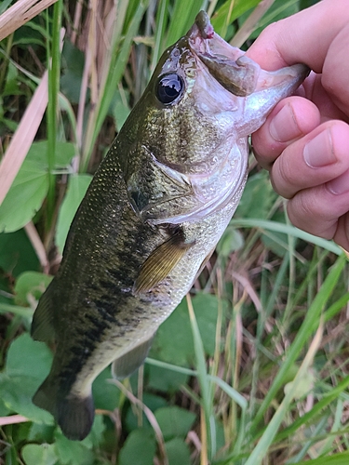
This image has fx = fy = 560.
The width of the fish at (154,216) is 6 centimeters.
The camera depth at the fish at (154,216) is 23 centimeters.
